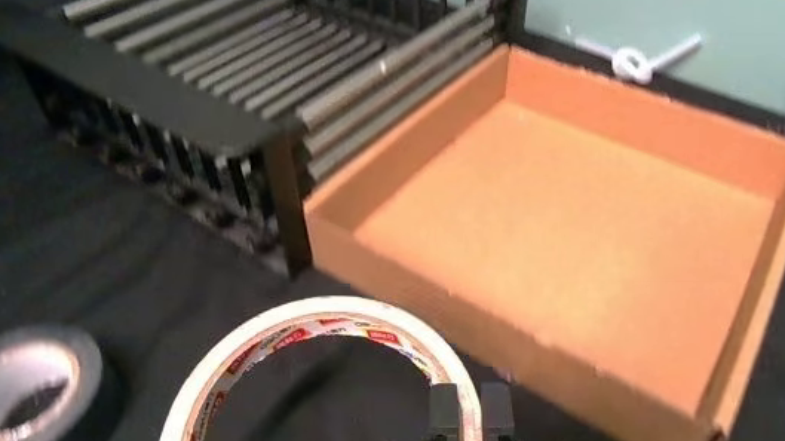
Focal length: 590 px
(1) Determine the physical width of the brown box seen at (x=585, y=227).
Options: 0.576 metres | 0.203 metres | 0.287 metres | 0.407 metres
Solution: 0.203 metres
